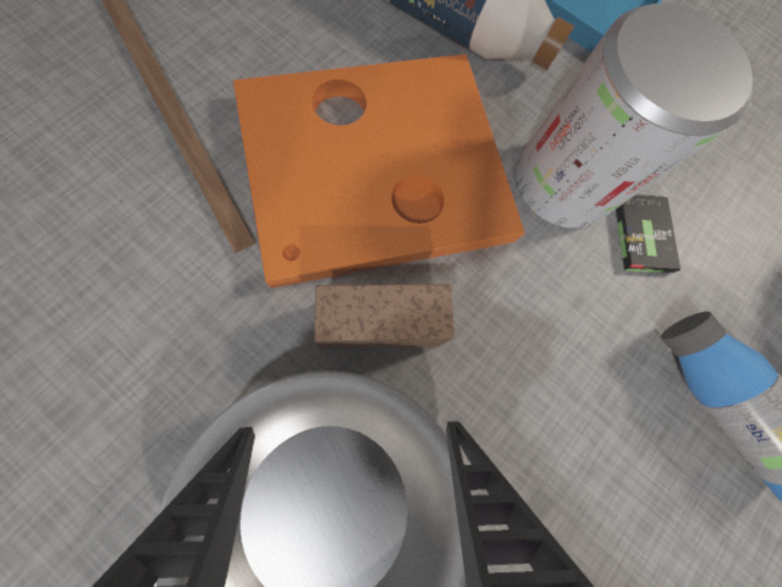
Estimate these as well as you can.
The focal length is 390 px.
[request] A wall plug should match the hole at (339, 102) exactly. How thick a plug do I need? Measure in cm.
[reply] 3.7 cm
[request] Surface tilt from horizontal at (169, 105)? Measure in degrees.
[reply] 0 degrees
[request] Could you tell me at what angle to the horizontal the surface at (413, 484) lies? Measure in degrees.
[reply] 31 degrees
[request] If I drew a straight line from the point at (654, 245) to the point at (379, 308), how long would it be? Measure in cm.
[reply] 20.4 cm
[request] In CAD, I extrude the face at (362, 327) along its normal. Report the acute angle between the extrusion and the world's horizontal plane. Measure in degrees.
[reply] 90 degrees
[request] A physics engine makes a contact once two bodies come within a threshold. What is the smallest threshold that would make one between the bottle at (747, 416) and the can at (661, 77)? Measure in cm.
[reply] 8.3 cm
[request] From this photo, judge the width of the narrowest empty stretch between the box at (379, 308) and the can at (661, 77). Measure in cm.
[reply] 9.5 cm
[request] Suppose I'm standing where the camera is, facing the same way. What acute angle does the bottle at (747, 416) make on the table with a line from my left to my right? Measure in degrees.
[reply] 55 degrees
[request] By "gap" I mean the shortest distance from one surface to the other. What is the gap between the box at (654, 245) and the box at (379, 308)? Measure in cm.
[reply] 13.6 cm
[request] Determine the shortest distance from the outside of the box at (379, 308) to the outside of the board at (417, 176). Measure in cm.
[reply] 1.5 cm
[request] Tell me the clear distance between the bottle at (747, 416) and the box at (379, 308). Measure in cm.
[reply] 14.0 cm
